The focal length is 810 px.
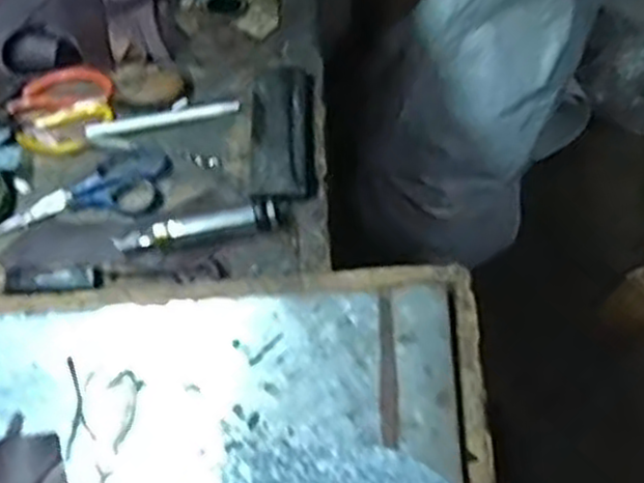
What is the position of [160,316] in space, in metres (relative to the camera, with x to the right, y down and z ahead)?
(-0.127, 0.059, 0.639)

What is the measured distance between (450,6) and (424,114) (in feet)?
0.589

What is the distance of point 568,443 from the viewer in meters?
1.411

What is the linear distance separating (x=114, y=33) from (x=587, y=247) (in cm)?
121.1

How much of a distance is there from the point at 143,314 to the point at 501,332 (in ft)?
3.127

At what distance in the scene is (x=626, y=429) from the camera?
4.679ft

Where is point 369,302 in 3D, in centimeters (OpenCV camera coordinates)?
(3.6, 4.6, 60.9)

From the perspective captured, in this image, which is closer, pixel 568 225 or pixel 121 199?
pixel 121 199

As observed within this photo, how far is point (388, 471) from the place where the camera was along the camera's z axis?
55.5 cm

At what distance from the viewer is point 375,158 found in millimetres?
1360

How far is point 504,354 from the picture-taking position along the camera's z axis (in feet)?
4.775

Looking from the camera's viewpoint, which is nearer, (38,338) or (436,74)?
(38,338)

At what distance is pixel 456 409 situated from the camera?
0.569 m

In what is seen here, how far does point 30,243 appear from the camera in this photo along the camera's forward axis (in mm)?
717

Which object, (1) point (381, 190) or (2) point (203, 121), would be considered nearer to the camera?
(2) point (203, 121)

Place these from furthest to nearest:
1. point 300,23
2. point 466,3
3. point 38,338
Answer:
point 466,3 > point 300,23 > point 38,338

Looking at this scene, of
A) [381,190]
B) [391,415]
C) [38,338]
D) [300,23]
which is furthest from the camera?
[381,190]

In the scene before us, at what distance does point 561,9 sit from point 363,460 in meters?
0.860

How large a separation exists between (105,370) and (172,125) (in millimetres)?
256

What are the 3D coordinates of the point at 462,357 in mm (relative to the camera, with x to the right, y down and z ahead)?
(103, 85, 592)

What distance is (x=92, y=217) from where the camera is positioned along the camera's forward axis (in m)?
0.721

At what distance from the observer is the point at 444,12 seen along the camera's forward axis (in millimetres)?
1177

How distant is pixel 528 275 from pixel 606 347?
0.194 meters
